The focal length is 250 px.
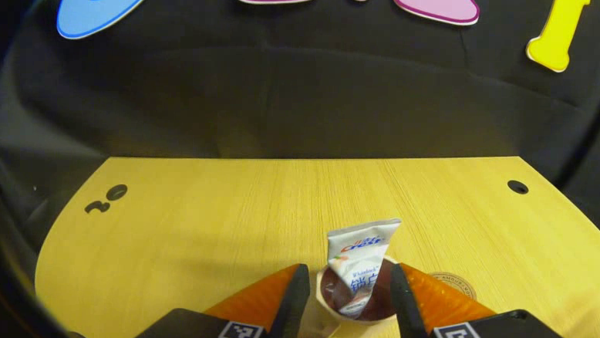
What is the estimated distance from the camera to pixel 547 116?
34.9cm

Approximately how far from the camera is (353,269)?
0.527ft

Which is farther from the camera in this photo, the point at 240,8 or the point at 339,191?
the point at 339,191

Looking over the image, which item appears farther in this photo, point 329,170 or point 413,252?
point 329,170

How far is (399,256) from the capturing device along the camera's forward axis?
28.1 centimetres

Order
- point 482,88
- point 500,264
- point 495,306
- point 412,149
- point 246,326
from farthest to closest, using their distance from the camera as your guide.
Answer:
point 412,149, point 482,88, point 500,264, point 495,306, point 246,326

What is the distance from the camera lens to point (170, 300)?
0.229 m

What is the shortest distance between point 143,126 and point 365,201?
45.7 centimetres

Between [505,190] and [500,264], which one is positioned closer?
[500,264]

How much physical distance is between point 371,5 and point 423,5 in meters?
0.076

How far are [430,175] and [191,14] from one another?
52.4 cm

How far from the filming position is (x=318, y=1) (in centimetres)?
25.5

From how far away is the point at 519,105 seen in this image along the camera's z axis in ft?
1.136

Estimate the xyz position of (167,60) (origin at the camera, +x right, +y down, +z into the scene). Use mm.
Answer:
(-223, -187, 319)

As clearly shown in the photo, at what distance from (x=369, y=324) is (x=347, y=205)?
9.72 inches

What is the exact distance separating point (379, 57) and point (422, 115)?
0.153 m

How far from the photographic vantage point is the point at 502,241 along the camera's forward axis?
26.6cm

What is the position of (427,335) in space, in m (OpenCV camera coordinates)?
(0.044, 0.076, 0.066)

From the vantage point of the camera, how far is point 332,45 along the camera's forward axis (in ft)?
1.010

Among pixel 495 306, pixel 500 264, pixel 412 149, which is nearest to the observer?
pixel 495 306

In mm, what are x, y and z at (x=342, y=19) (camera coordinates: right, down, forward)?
(46, -230, 275)

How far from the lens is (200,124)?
427 millimetres

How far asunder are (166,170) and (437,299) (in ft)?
1.705
